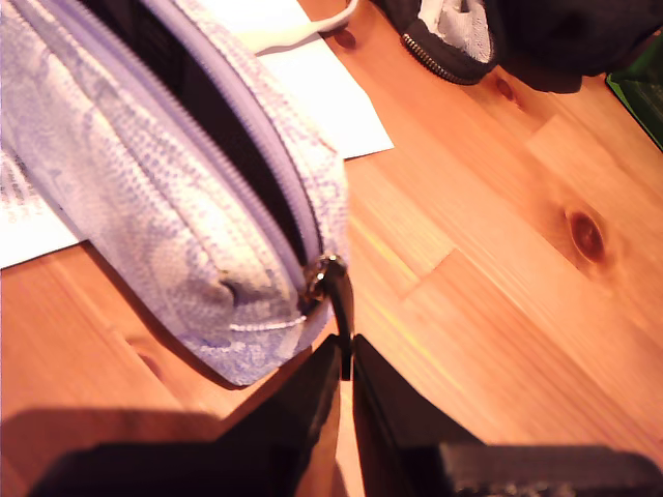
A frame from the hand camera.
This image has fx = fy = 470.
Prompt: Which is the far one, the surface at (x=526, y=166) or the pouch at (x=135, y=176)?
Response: the surface at (x=526, y=166)

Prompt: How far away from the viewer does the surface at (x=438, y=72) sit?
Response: approx. 0.284 m

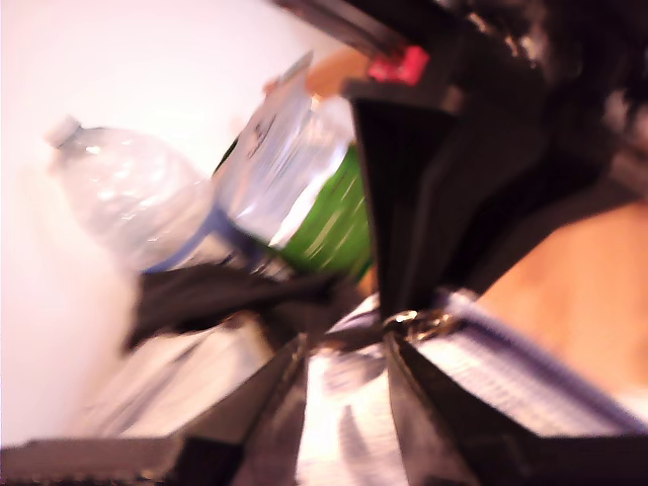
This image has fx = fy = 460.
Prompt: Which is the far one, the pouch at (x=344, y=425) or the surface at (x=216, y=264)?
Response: the surface at (x=216, y=264)

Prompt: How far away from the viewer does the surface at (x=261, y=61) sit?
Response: approx. 0.843 m

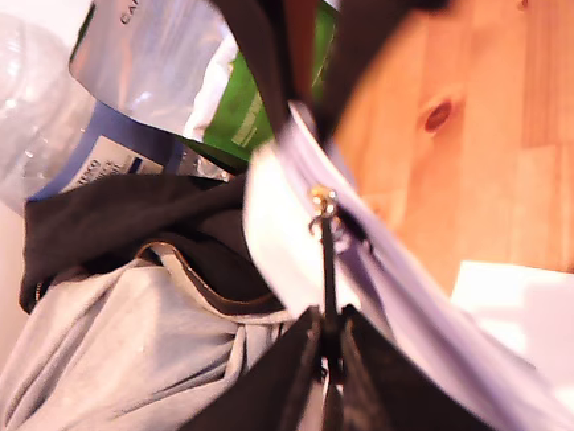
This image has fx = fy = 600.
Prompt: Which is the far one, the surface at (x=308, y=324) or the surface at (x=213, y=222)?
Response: the surface at (x=213, y=222)

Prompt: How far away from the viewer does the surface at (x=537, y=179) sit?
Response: approx. 0.405 m

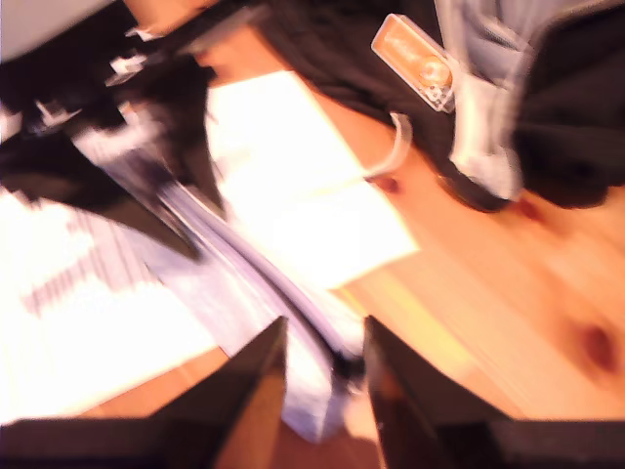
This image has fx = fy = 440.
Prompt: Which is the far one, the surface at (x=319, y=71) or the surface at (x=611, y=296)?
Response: the surface at (x=319, y=71)

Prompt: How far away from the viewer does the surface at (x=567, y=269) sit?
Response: approx. 0.312 m

